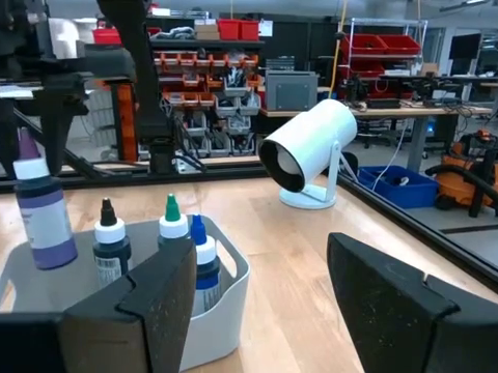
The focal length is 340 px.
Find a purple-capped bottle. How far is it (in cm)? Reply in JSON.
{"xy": [38, 191], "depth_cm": 27.3}
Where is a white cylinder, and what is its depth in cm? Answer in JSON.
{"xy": [325, 124], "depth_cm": 56.1}
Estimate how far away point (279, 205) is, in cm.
61.0
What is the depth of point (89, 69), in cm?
26.3
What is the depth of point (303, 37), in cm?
449.9
